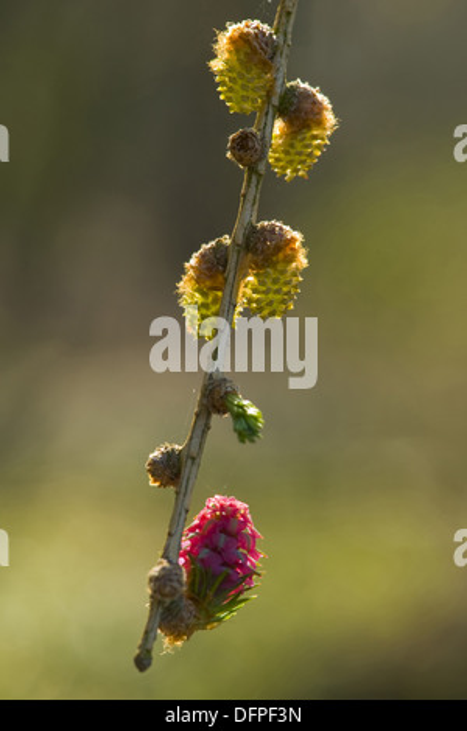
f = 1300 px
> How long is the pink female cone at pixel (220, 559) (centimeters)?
about 1.2 cm
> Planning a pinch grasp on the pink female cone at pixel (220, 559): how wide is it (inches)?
about 0.3 in
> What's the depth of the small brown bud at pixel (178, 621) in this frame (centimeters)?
about 12.0 cm
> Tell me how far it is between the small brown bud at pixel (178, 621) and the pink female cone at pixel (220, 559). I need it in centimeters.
about 0.8 cm
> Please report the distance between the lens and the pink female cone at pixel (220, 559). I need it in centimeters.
about 12.5 cm
